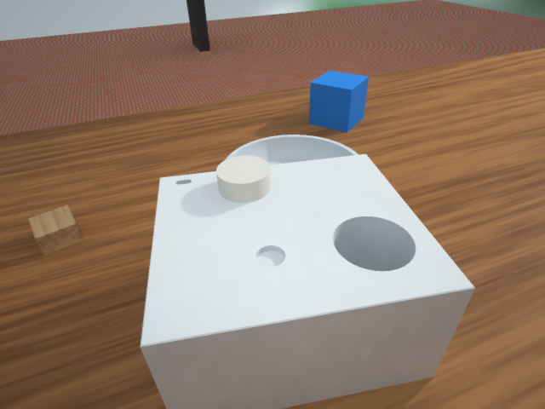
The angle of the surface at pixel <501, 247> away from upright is 90 deg.
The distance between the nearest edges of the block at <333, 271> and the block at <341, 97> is 0.175 metres.
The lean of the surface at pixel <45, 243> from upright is 0 deg.
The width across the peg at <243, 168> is 0.030 metres.
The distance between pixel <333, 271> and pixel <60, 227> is 0.213 metres.
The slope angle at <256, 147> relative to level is 78 deg.
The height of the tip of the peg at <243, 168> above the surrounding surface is 0.012 metres.
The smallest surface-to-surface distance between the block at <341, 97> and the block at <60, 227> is 0.272 metres.
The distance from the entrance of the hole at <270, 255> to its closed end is 0.003 metres.
